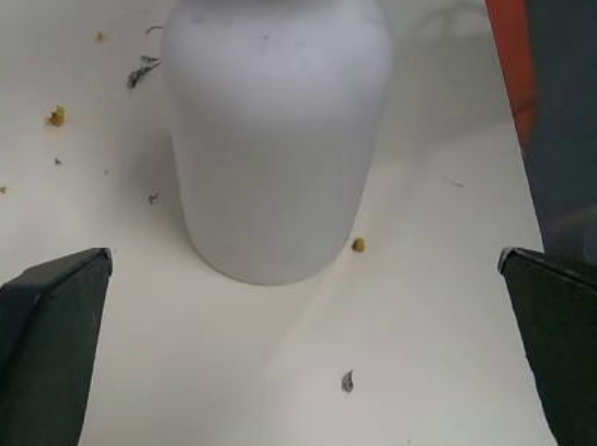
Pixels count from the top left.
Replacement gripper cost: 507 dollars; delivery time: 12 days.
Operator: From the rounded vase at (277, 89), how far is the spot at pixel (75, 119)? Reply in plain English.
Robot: Around 16.0 centimetres, point to point.
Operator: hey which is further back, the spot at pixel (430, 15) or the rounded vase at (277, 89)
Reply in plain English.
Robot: The spot at pixel (430, 15) is further away.
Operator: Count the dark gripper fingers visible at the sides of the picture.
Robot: Two fingers
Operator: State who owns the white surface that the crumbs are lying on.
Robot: I can't tell from the photo who owns the white surface.
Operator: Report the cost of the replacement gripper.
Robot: The replacement gripper costs 507 dollars.
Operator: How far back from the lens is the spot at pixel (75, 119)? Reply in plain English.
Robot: Estimated at 28.5 centimetres.
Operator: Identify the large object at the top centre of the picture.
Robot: It is a smooth, pale, rounded vessel that looks like a vase or bottle.
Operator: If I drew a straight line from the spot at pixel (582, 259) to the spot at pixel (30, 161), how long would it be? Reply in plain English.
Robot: My estimate is 36.4 centimetres.
